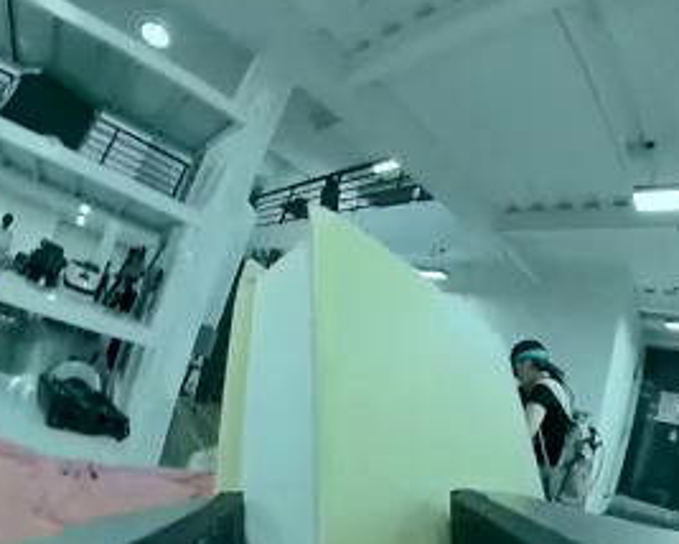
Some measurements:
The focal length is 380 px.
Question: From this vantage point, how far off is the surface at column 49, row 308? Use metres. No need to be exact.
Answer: 1.0

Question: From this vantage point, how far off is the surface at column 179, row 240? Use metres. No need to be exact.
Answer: 1.5

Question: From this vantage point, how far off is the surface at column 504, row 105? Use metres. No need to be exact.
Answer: 2.1

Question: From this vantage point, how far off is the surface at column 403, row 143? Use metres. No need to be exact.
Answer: 2.5

